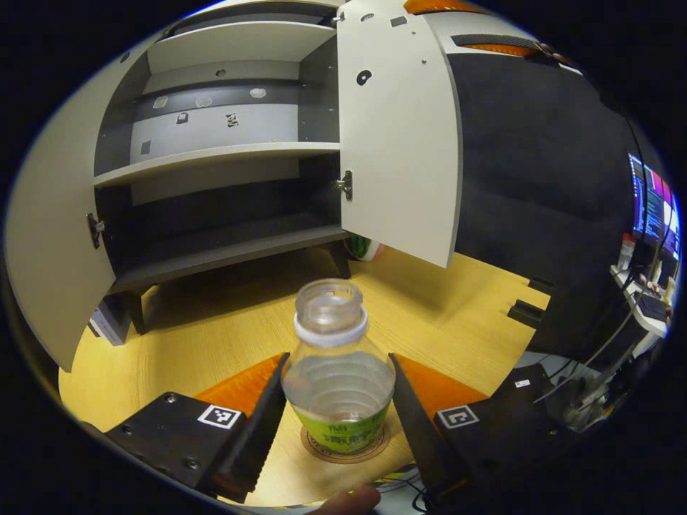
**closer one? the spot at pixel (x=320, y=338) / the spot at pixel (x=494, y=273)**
The spot at pixel (x=320, y=338).

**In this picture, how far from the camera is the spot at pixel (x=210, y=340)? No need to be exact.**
Approximately 32 centimeters.

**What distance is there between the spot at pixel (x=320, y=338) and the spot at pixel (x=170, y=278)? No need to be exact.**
Approximately 35 centimeters.

